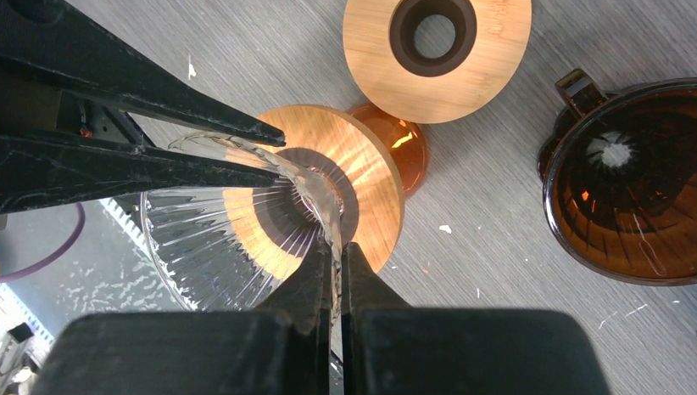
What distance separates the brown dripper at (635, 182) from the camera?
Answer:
It's roughly 247 mm from the lens.
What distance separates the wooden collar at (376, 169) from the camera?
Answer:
It's roughly 167 mm from the lens.
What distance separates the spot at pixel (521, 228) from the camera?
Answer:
It's roughly 291 mm from the lens.
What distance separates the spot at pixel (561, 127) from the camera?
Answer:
It's roughly 246 mm from the lens.
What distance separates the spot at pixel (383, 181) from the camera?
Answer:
It's roughly 168 mm from the lens.
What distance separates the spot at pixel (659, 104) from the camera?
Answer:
It's roughly 186 mm from the lens.
